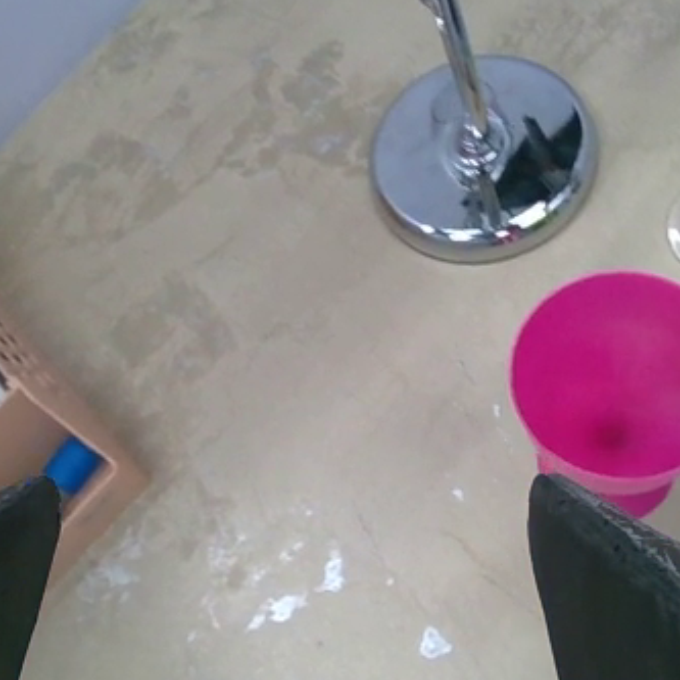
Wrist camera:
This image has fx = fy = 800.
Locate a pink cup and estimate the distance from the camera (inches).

(x=621, y=366), 15 in

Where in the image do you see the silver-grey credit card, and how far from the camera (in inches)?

The camera can't see the silver-grey credit card from here.

